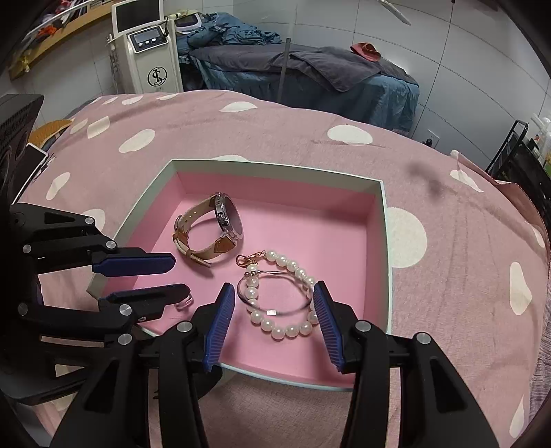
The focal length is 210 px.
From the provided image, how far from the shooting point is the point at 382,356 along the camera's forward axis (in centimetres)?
5.9

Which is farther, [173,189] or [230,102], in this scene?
[230,102]

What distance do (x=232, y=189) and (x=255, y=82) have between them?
89.4cm

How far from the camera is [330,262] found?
0.545 ft

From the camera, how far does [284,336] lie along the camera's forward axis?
133mm

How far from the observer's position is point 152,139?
281mm

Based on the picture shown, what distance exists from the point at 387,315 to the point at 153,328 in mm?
164

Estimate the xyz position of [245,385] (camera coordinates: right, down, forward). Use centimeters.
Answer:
(-2.0, 10.3, 11.3)

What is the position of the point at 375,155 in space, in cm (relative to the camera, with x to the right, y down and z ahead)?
(13.1, -10.0, 24.3)

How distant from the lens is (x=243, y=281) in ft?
0.521

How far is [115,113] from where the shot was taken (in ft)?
1.117

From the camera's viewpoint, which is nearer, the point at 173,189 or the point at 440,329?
the point at 440,329

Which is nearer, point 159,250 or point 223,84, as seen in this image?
point 159,250

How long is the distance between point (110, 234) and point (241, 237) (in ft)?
0.499

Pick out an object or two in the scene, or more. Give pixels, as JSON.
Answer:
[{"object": "pearl bracelet", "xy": [286, 321]}, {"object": "screen", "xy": [146, 36]}]

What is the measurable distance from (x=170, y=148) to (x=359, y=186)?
25.7 cm

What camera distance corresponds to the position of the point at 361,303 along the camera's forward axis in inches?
5.63

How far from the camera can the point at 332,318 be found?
0.087 m
